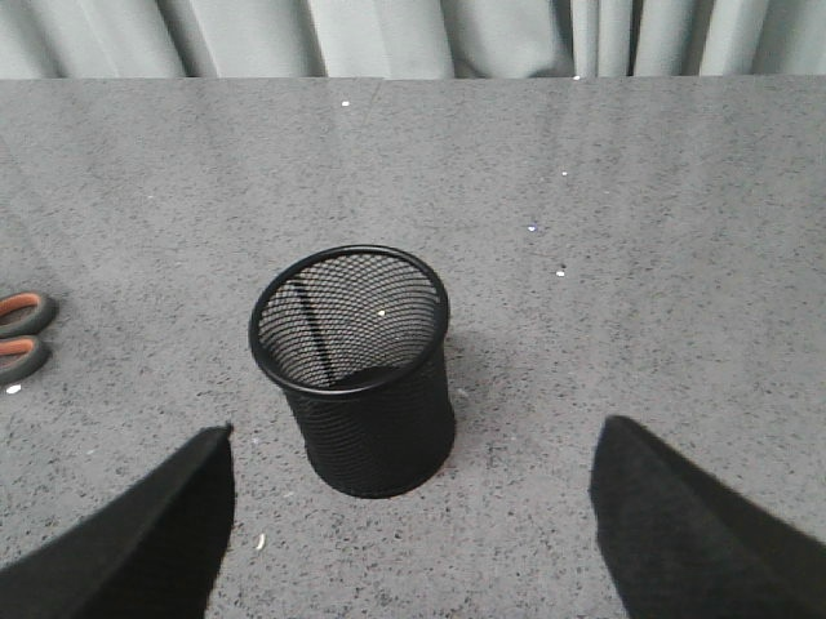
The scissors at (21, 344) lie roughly 38 centimeters from the fingertips.
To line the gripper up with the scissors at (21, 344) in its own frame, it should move 25 centimeters to the left and 10 centimeters down.
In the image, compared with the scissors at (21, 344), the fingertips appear lower.
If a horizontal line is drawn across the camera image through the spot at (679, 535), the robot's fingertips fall above it.
